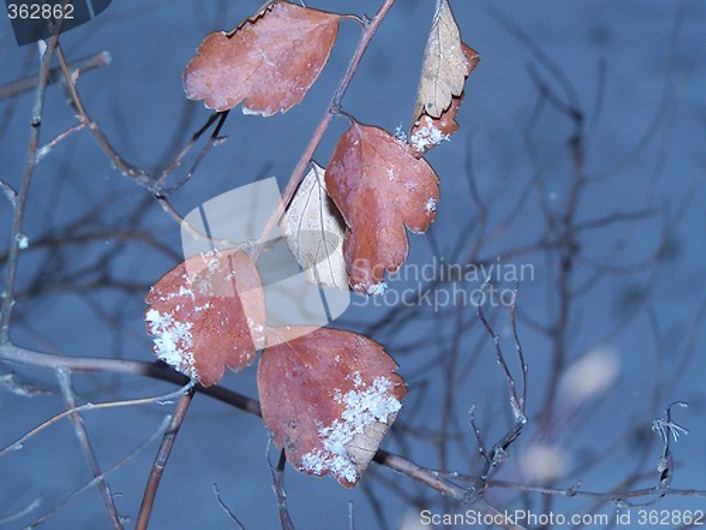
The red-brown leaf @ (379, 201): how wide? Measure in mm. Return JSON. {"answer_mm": 16}
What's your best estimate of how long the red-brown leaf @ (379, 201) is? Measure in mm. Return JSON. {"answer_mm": 25}
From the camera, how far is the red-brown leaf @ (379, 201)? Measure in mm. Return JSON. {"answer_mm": 188}
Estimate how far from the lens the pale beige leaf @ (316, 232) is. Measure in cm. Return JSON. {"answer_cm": 19.6}
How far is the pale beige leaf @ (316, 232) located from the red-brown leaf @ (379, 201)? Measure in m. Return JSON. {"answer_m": 0.013}
